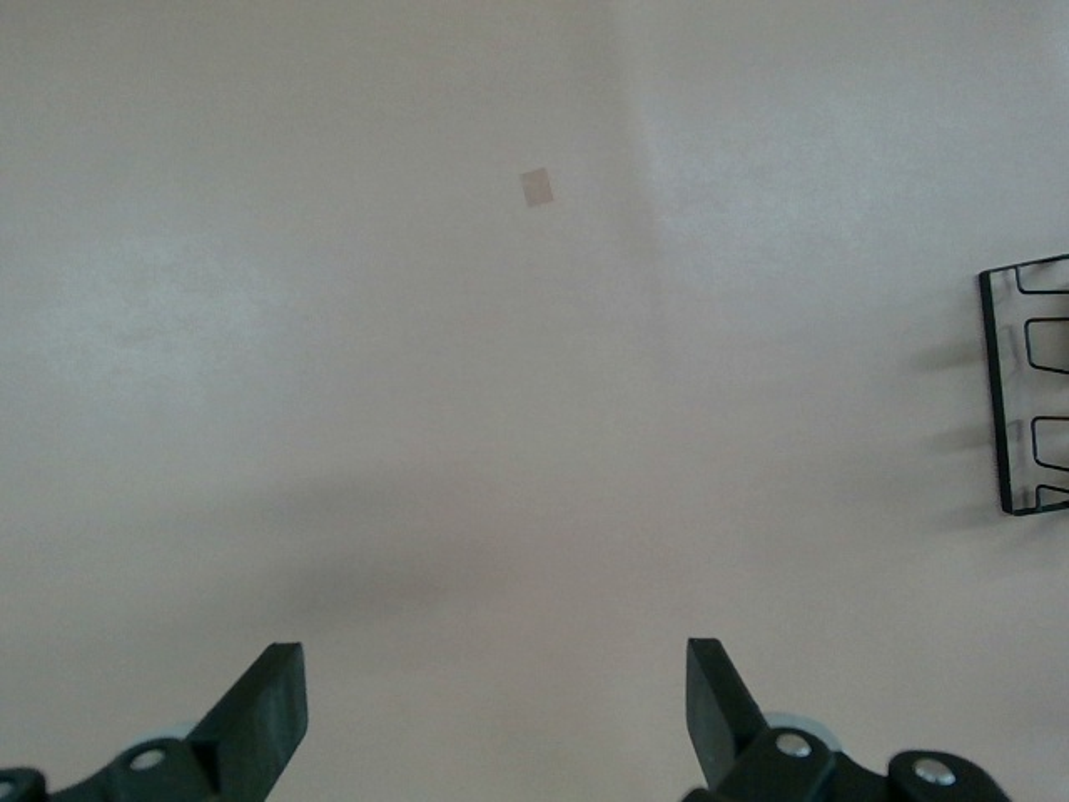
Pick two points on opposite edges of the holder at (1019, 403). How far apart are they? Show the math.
Real size ≈ 22.8 cm
Edges: (1023, 264), (1023, 515)
Size in the image = 515 - 264 = 251 px
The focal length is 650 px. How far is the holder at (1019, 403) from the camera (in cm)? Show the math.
Distance = focal length * real size / size in the image = 650 * 22.8 / 251 = 59.0 cm
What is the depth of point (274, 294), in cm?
57.6
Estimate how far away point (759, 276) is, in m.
0.572
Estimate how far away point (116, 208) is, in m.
0.568
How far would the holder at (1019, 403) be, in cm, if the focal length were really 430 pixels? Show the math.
Distance = focal length * real size / size in the image = 430 * 22.8 / 251 = 39.1 cm
